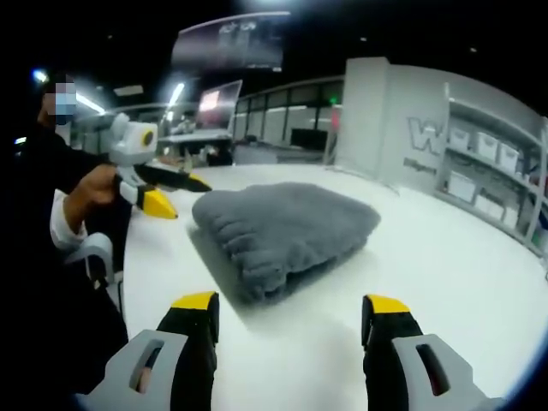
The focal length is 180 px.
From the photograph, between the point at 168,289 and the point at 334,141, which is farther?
the point at 334,141

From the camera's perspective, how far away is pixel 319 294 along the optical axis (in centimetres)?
16.0

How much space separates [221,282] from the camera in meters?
0.159

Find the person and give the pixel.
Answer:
(51, 222)

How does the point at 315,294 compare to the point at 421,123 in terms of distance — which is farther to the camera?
the point at 421,123

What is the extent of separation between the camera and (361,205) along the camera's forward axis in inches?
8.74

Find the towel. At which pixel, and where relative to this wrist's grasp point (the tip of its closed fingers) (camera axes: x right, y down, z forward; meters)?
(286,232), offset (-0.010, -0.039, 0.023)

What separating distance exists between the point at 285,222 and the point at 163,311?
13.6cm

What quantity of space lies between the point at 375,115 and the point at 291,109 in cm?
235.6

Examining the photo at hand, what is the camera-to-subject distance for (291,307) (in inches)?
5.59

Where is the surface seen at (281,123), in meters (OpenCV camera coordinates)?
(-0.104, -2.235, 4.169)

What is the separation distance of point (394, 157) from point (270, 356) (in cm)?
288.5

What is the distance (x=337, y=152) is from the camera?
106.30 inches

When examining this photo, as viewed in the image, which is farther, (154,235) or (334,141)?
(334,141)

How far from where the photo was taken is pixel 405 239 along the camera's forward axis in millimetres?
282

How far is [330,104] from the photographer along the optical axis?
10.462 ft

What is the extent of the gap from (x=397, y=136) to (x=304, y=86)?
2.530 m

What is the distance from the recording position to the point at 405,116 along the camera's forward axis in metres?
1.982

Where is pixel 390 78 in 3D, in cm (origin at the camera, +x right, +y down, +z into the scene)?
(164.9, -211.3, 190.0)
